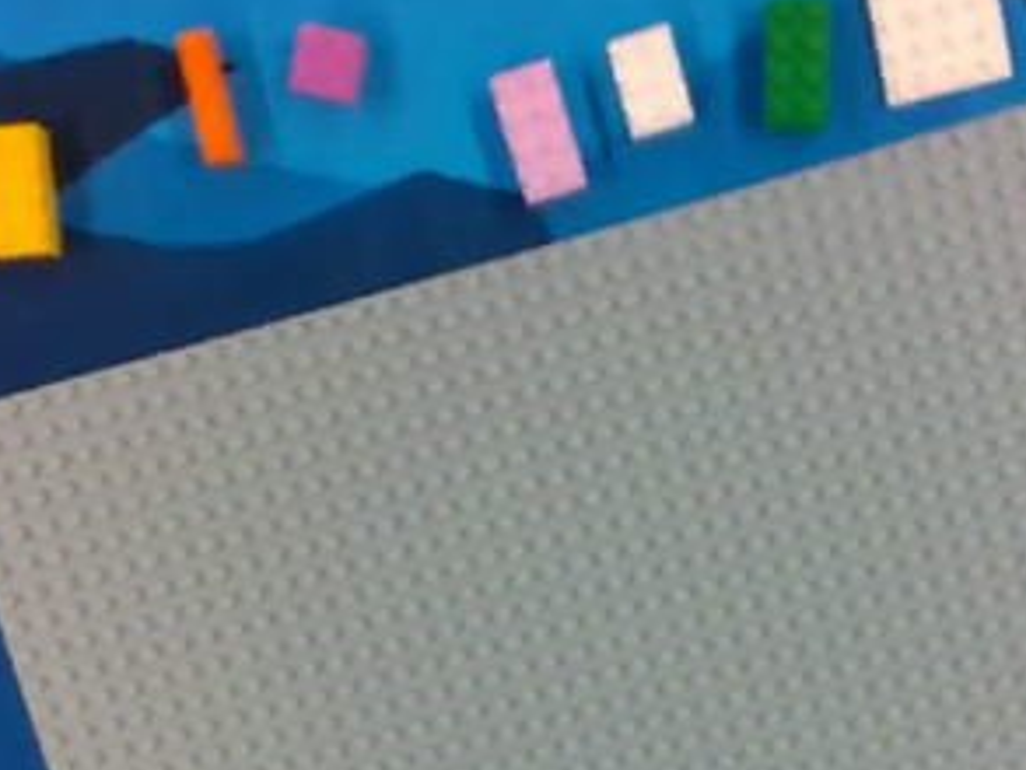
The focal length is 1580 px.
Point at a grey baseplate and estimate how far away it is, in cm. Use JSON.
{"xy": [747, 607], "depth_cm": 42.6}
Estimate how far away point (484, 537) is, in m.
0.424
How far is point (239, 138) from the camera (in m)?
0.416
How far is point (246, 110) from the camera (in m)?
0.416
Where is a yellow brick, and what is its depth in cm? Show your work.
Pixel: (15, 180)
Edges: (7, 124), (23, 256)
Apparent size = √((23 − 7)² + (256 − 124)²) = 133 px
Physical size ≈ 3.4 cm
Distance = focal length × physical size / apparent size = 1580 × 3.4 / 133 = 40.4 cm
